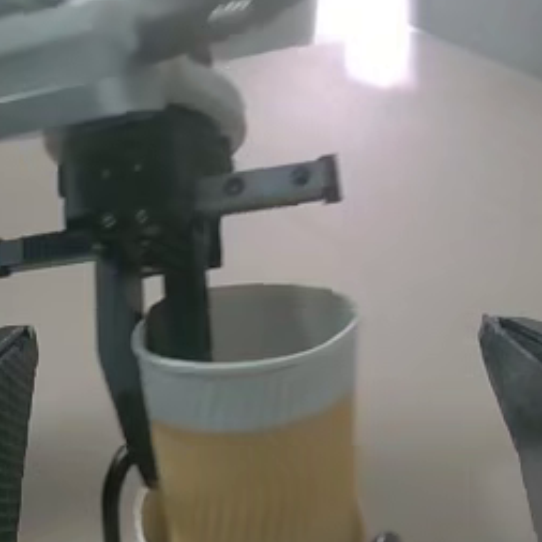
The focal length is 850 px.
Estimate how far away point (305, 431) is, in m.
0.224
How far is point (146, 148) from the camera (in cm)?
24.2
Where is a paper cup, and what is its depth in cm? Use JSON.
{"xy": [253, 446], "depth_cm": 22.2}
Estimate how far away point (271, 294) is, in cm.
26.1
